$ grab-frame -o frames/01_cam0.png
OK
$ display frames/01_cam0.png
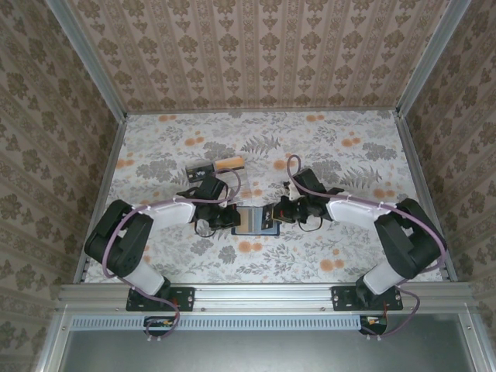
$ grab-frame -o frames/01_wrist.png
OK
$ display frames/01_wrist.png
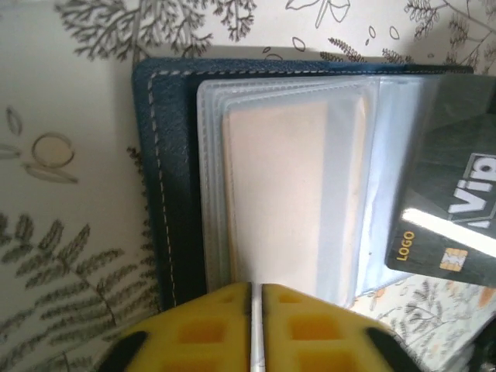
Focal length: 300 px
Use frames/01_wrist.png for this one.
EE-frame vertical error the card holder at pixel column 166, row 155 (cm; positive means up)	+4.7
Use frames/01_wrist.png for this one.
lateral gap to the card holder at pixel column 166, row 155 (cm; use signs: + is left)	+2.2
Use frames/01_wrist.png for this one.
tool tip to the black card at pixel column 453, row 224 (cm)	9.1
